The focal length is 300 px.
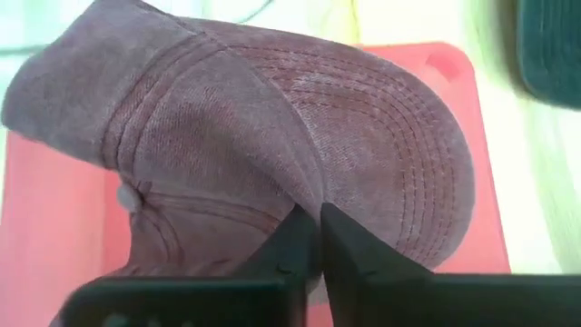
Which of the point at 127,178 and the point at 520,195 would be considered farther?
the point at 520,195

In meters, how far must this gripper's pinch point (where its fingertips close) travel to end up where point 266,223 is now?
0.021

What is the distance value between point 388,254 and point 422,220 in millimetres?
68

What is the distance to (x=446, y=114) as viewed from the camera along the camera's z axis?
0.396ft

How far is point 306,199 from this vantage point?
99mm

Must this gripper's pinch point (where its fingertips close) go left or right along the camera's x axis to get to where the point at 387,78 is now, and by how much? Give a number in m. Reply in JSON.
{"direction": "right", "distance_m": 0.029}

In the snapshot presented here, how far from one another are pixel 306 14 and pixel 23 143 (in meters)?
0.243

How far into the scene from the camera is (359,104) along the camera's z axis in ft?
0.384

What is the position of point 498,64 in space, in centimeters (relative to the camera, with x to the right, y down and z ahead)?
(17.0, -8.1, 23.5)

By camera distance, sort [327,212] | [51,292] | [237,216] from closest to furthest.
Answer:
1. [327,212]
2. [237,216]
3. [51,292]

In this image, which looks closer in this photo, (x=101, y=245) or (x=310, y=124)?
(x=310, y=124)

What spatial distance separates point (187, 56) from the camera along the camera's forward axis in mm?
104

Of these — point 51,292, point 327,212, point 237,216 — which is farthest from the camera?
point 51,292

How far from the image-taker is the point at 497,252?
150mm

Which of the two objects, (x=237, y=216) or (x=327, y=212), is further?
(x=237, y=216)

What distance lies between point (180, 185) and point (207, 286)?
0.086 meters

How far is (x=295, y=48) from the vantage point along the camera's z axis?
11.2 cm

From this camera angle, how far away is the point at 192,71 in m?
0.103

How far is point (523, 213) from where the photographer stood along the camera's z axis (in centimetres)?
21.3

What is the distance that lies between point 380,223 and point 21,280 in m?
0.246

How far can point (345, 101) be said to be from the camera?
11.6cm

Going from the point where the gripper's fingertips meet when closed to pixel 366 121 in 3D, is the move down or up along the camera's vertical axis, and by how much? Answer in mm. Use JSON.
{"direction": "up", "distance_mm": 36}

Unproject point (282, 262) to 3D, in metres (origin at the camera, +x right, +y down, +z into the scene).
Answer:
(-0.001, 0.021, 0.062)

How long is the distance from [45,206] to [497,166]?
33.7 cm

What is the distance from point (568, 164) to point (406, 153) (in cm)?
19.0

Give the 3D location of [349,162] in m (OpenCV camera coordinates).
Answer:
(0.024, -0.001, 0.119)

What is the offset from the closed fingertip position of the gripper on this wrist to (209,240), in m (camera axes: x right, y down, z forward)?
(-0.044, 0.013, 0.013)
